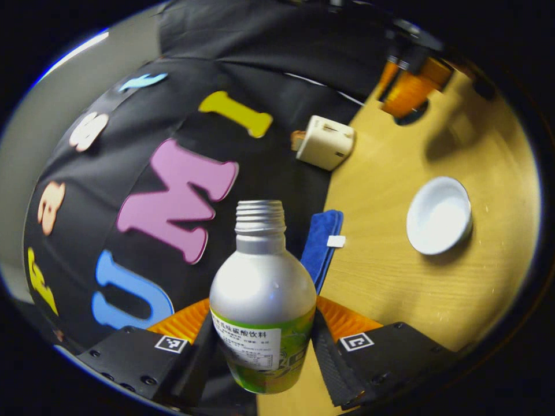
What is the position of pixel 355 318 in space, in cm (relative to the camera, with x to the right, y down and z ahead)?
(4.9, 7.5, 8.7)

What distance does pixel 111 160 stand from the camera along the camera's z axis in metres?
0.42

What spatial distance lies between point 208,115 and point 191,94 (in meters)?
0.16

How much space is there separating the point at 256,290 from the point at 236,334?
0.03m

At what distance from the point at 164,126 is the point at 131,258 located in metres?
0.49

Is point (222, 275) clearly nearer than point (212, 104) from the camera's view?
Yes

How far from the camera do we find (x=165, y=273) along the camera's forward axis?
37.9 cm

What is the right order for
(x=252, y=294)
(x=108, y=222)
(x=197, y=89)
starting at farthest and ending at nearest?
(x=197, y=89)
(x=108, y=222)
(x=252, y=294)

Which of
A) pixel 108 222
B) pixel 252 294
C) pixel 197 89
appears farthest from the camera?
pixel 197 89

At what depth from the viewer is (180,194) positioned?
1.468ft

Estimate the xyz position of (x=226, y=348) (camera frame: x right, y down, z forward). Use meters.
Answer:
(-0.028, 0.097, 0.078)

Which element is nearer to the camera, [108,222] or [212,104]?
[108,222]

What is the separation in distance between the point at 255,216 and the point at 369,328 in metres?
0.10

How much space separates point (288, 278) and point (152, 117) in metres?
0.73

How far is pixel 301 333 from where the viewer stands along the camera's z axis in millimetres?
80

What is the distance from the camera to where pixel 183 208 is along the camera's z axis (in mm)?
443

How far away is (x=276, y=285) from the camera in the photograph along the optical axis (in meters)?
0.08

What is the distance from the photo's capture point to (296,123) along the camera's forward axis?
627mm

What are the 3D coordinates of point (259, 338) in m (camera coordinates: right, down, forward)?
(-0.007, 0.075, 0.072)

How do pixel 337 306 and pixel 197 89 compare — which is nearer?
pixel 337 306

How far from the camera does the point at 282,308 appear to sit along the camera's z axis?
0.08m

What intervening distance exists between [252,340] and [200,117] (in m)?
0.69

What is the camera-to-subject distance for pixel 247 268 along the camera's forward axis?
85 millimetres
